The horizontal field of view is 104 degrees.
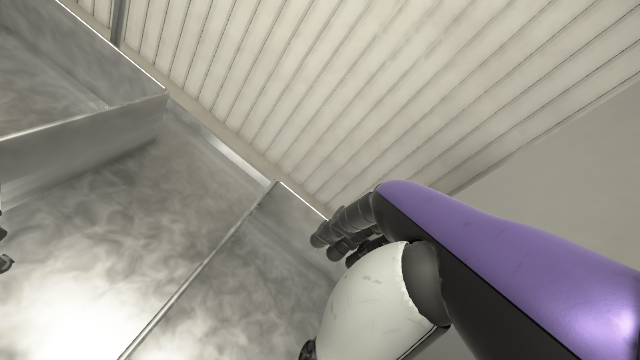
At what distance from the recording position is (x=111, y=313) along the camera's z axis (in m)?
0.606

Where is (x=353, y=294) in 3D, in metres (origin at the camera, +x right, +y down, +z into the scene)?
(0.017, 0.057, 0.125)

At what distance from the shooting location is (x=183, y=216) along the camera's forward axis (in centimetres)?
85.2

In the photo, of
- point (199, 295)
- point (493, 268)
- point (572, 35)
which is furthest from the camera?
point (572, 35)

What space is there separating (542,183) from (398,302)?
941mm

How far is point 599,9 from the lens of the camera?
1.411m

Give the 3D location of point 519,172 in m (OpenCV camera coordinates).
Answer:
(0.710, -0.027, 0.890)

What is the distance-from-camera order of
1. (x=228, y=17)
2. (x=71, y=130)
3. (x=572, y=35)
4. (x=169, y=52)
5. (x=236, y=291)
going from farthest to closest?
(x=169, y=52) → (x=228, y=17) → (x=572, y=35) → (x=236, y=291) → (x=71, y=130)

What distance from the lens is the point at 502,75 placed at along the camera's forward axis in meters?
1.691

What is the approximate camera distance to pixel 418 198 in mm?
151

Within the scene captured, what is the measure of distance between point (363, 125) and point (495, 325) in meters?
2.154

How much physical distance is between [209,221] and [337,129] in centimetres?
156.7

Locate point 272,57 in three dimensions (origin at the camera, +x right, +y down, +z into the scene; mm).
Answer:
(-395, -1018, 2080)

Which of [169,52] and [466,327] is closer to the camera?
[466,327]

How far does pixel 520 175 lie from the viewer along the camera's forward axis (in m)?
0.877

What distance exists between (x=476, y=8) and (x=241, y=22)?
1679mm

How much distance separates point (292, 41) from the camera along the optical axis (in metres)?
1.971

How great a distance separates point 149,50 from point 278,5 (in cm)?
141.3

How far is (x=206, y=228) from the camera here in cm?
87.5

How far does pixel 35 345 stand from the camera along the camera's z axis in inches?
20.17

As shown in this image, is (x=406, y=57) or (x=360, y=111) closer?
(x=406, y=57)

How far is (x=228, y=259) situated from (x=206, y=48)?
6.847ft

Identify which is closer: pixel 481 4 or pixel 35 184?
pixel 35 184
